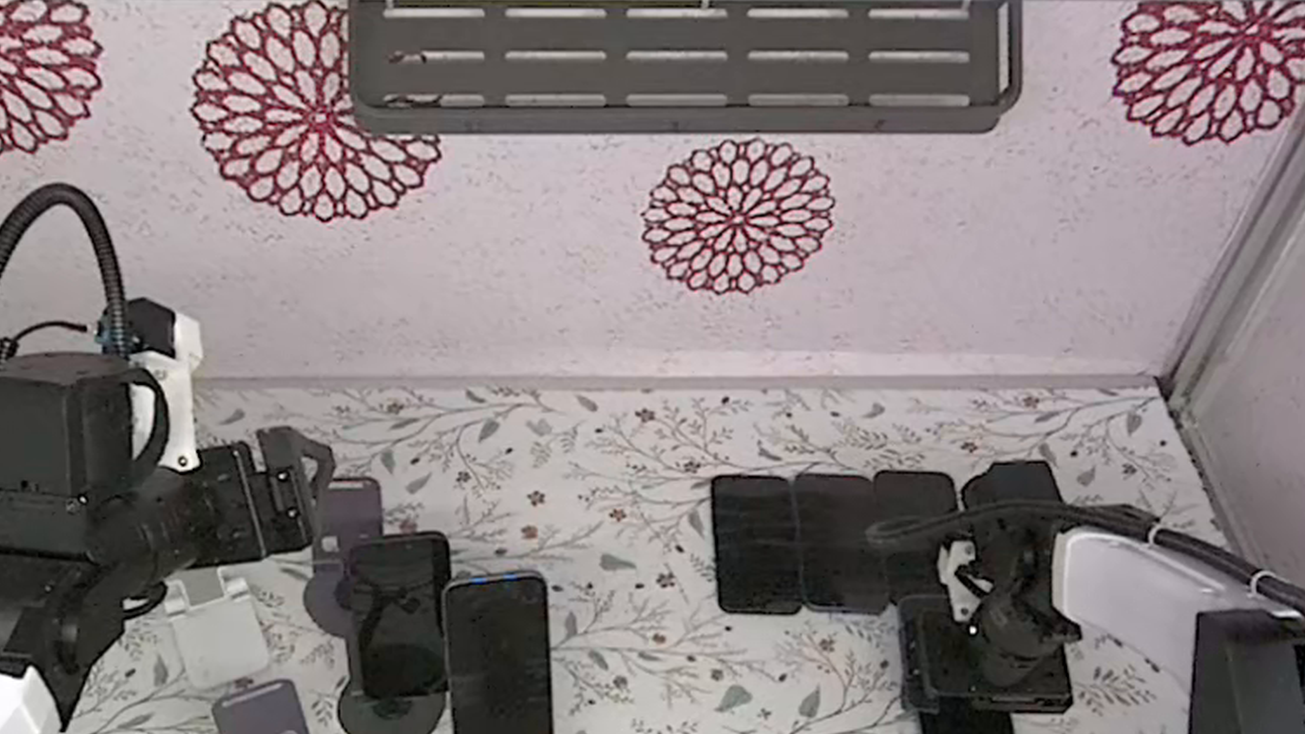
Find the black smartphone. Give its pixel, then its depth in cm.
(757, 563), 110.2 cm
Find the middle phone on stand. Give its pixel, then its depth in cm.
(504, 625), 85.8 cm
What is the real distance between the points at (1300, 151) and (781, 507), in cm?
51.0
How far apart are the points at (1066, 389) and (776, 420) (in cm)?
28.8
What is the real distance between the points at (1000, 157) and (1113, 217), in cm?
13.2
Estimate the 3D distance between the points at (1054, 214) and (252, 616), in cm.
78.5
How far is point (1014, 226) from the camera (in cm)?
116.0
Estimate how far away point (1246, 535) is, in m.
1.192
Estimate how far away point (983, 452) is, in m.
1.198
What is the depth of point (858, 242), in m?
1.171
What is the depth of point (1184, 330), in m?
1.241
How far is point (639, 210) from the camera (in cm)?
114.9
